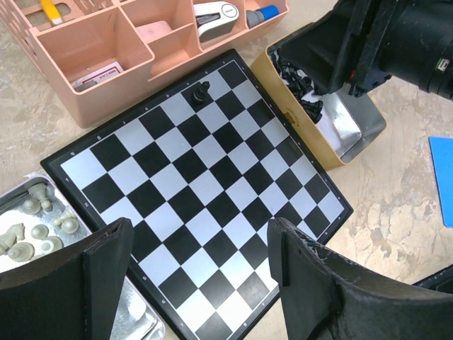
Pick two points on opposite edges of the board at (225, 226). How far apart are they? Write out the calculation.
Real size ≈ 27.8 cm
Edges: (136, 105), (277, 296)
Size in pixels = sqrt((277 - 136)^2 + (296 - 105)^2) = 237 px
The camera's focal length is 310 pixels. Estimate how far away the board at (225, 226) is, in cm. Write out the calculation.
Distance from the camera = focal length * real size / size in pixels = 310 * 27.8 / 237 = 36.4 cm
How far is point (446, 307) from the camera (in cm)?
4.2
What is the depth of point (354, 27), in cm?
22.4
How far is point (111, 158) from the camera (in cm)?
32.7
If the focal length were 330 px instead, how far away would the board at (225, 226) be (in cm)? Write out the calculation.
Distance from the camera = focal length * real size / size in pixels = 330 * 27.8 / 237 = 38.7 cm
